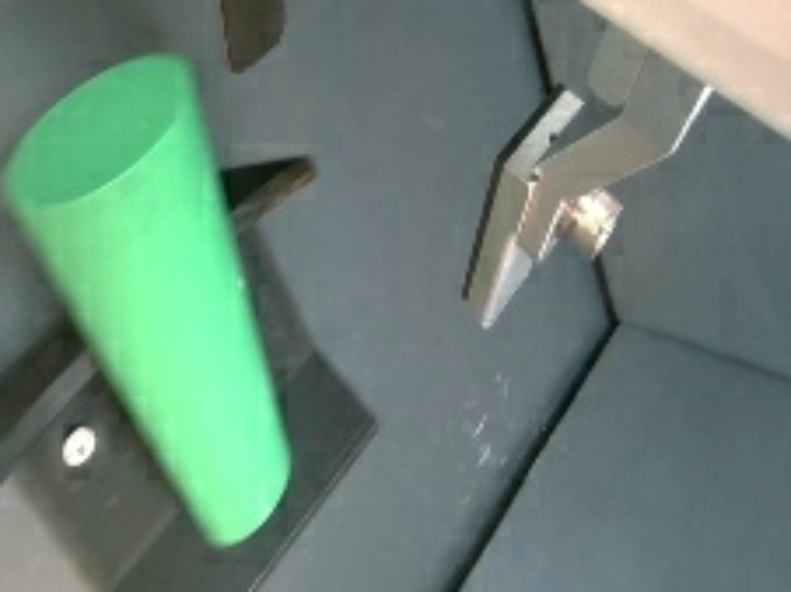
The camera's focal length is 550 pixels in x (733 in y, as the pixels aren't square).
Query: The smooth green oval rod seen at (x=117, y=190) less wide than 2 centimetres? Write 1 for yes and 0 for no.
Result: 0
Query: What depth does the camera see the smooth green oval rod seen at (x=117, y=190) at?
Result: Roughly 11.0 centimetres
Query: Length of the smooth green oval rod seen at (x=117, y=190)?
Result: Roughly 14.1 centimetres
